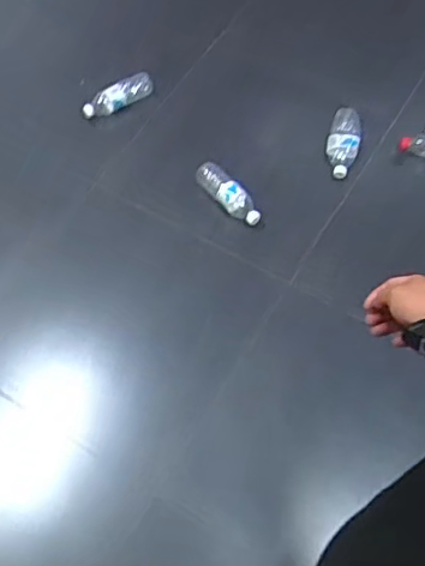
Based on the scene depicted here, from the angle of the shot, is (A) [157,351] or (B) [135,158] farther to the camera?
(B) [135,158]

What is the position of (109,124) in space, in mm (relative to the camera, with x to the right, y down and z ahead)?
(-278, -430, 1834)

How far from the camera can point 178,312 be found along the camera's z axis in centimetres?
160.5

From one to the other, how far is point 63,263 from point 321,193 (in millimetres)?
652

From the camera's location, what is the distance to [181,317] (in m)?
1.60

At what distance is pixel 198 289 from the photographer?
161.8 cm

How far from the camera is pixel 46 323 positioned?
1.55 metres

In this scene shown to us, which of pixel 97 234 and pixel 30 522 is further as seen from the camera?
pixel 97 234

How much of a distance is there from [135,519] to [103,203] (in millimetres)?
745

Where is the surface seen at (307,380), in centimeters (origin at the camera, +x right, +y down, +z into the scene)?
(22.4, 23.1, 163.1)

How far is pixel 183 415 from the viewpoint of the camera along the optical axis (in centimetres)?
156.3

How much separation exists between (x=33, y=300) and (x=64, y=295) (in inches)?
2.84

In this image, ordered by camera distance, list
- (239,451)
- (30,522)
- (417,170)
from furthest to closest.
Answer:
(417,170), (239,451), (30,522)

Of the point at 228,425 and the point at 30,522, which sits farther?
the point at 228,425

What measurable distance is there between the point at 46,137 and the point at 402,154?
935 mm

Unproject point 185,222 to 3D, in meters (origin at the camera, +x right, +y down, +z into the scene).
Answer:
(-0.066, -0.148, 1.664)

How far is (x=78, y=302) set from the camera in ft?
5.15

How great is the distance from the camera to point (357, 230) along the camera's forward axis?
1686 millimetres

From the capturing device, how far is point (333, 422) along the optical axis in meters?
1.62

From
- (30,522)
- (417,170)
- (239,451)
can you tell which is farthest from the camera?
(417,170)

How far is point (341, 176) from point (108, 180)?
0.59 metres

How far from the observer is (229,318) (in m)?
1.61

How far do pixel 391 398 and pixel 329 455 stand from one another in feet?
0.66
